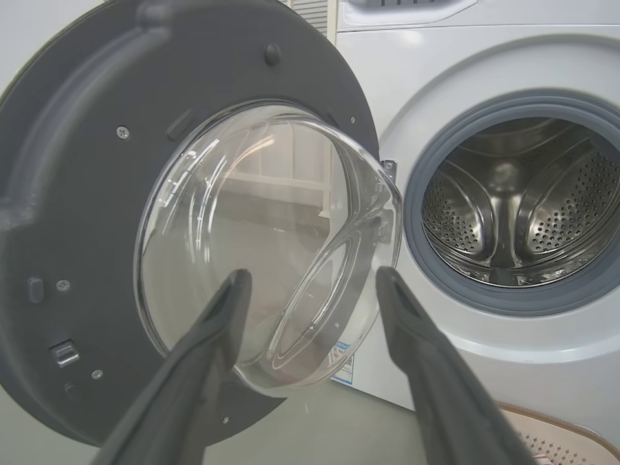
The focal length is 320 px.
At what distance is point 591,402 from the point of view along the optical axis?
1.517 feet

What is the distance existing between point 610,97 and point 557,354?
38.7 centimetres

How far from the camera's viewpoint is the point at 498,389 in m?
0.545

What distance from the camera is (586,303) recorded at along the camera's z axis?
0.455m

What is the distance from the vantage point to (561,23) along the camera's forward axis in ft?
1.192

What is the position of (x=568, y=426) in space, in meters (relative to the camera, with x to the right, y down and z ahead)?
(0.438, 0.329, 0.487)

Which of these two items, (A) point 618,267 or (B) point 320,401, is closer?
(A) point 618,267

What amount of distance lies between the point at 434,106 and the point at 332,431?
62.1 cm

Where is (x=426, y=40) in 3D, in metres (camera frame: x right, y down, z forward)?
(0.170, -0.279, 0.456)

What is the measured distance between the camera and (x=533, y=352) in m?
0.505

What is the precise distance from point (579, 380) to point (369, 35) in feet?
2.132

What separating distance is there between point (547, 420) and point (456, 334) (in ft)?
0.673

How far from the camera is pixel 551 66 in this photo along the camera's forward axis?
38.7 cm

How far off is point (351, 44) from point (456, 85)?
0.632ft

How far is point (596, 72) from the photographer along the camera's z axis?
1.193 feet

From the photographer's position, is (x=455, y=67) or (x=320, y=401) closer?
(x=455, y=67)

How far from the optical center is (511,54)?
0.404 meters

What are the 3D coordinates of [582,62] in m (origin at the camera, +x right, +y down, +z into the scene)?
(0.332, -0.209, 0.368)

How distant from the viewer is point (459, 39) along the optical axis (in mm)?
430

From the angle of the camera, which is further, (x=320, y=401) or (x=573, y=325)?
(x=320, y=401)

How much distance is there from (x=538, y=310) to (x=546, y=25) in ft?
1.332
